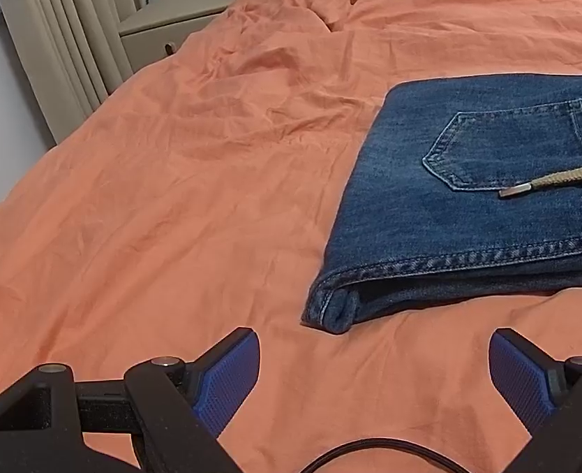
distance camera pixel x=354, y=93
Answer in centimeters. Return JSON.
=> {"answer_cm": 53.1}
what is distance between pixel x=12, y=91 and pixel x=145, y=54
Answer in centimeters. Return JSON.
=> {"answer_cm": 42.4}
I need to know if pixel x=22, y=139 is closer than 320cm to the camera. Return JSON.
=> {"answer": true}
